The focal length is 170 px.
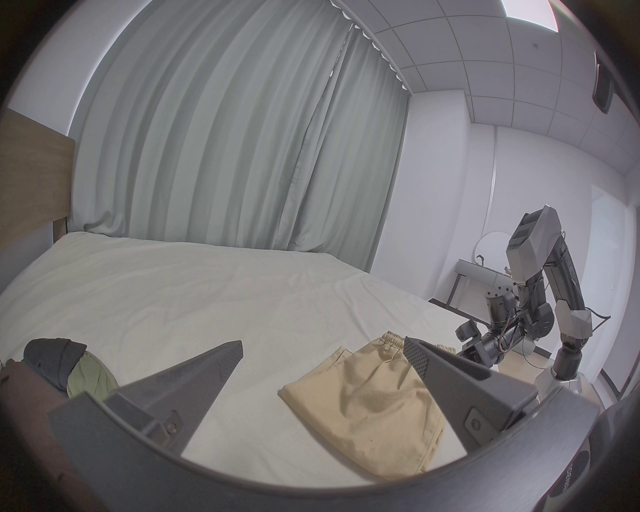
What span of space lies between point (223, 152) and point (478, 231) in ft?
9.219

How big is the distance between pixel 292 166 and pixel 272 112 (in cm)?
40.8

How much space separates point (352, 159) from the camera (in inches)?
58.07

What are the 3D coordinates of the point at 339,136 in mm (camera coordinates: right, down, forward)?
(167, -1030, 1304)

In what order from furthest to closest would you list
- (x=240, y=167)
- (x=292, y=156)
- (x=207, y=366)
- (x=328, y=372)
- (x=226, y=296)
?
(x=292, y=156)
(x=240, y=167)
(x=226, y=296)
(x=328, y=372)
(x=207, y=366)

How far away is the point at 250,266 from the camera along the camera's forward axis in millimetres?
818

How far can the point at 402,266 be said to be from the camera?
200.5 cm

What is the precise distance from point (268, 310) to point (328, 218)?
1.192 metres

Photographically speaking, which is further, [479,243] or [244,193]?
[479,243]

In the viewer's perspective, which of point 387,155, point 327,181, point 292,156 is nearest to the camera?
point 292,156

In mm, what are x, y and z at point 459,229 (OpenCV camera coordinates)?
(1820, -358, 1867)

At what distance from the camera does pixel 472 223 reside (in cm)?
178.0

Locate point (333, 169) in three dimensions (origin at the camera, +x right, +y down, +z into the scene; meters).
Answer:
(0.118, -0.746, 1.393)

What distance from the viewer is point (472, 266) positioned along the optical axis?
1.637 metres

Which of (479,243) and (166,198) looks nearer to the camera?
(166,198)

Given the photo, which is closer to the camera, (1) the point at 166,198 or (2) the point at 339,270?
(1) the point at 166,198

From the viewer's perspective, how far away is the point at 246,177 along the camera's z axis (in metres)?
0.990

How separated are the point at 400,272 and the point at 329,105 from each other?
1.908 metres

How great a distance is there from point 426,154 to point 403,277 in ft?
5.224

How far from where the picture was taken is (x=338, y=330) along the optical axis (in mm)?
497

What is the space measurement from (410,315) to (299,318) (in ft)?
1.753

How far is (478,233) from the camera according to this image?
5.763 ft

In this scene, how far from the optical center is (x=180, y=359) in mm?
236
